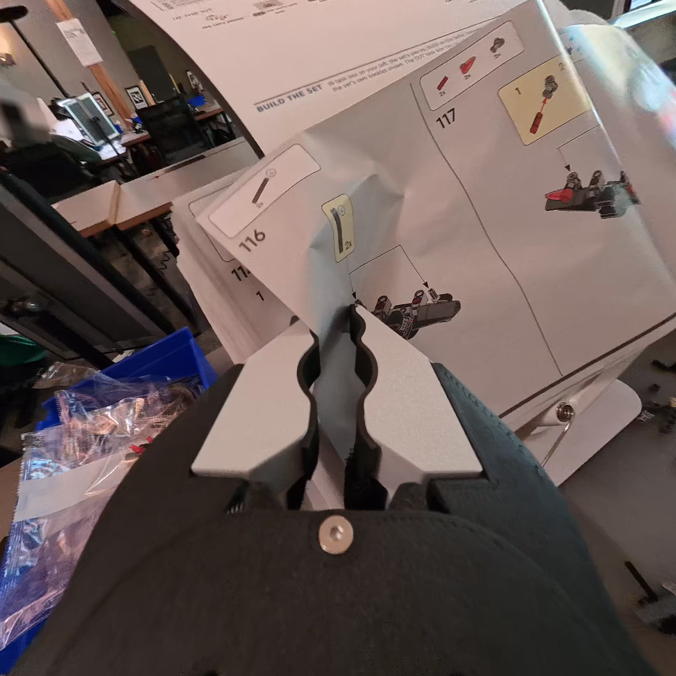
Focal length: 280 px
Pixel [526, 459] is at a depth of 0.07 m.
The range from the camera to pixel [558, 45] is 0.16 m.
Pixel [569, 193] sits 0.16 m from the camera.
Pixel [526, 459] and pixel [344, 125] sit about 0.17 m from each other.
Pixel [34, 16] is at a depth of 4.04 m.
Relative to the camera, pixel [600, 117] sits at a depth of 0.18 m.
The camera is separated from pixel [106, 5] by 4.77 m.
